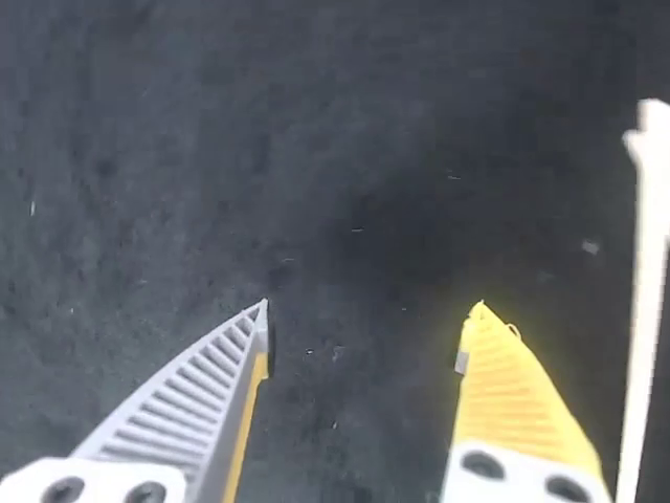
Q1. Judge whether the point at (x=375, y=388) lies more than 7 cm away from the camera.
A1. yes

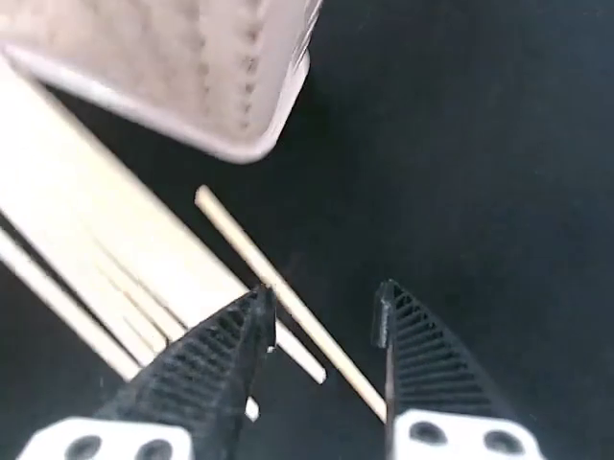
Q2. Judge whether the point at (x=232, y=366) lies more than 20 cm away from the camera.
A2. no

